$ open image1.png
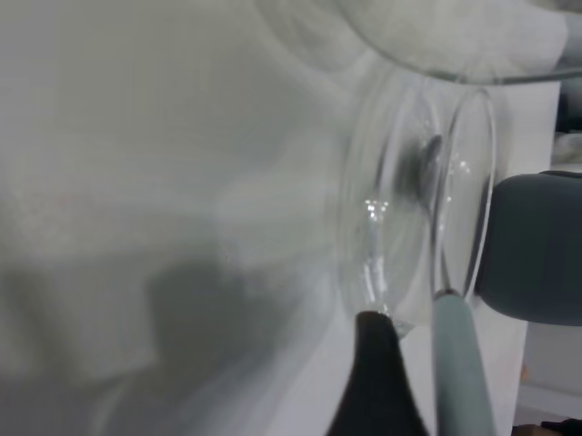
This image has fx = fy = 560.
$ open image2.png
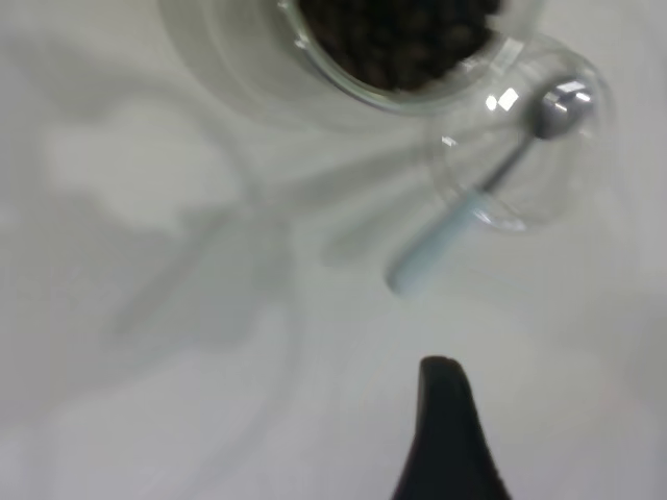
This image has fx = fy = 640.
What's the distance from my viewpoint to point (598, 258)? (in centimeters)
From where the picture was taken, point (598, 258) is about 34.0 centimetres away.

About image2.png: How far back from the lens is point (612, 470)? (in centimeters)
The estimated depth of point (612, 470) from the camera is 37.8 centimetres.

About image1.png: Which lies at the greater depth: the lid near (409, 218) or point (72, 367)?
Between the lid near (409, 218) and point (72, 367), the object deeper in the scene is the lid near (409, 218).

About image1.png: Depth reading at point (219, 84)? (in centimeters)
The photo places point (219, 84) at a depth of 10.3 centimetres.

